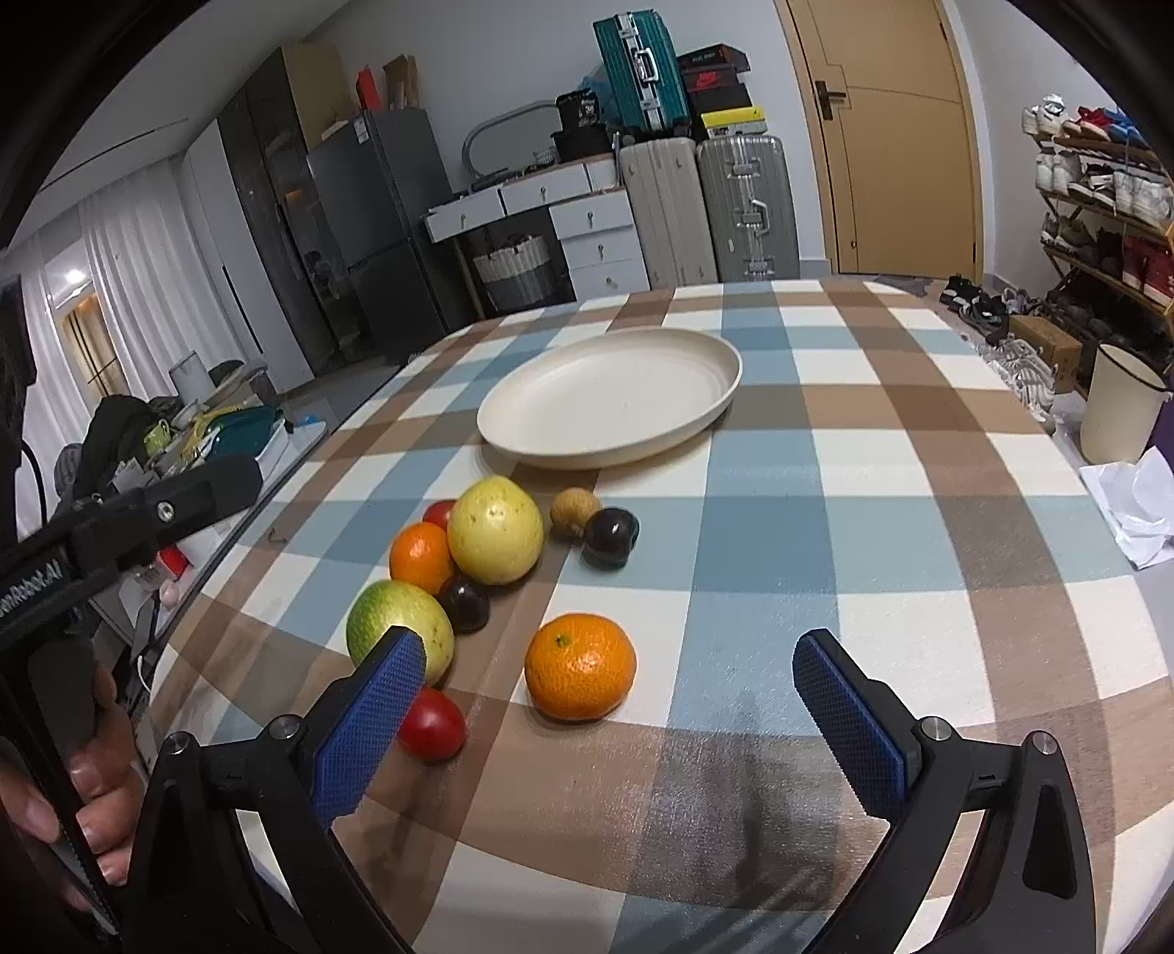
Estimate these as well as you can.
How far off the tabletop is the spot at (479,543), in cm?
around 3.7cm
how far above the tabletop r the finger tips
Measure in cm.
around 5.3cm
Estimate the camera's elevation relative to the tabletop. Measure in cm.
around 16.3cm
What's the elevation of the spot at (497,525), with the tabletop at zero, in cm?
around 4.0cm
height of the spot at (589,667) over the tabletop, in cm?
around 2.9cm
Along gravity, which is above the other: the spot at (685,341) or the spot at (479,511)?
the spot at (479,511)
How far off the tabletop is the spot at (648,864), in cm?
around 0.0cm
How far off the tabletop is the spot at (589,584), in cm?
around 0.0cm
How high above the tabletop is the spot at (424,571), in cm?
around 2.9cm
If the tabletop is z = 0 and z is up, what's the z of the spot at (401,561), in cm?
around 3.6cm
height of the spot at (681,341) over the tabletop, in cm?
around 1.9cm
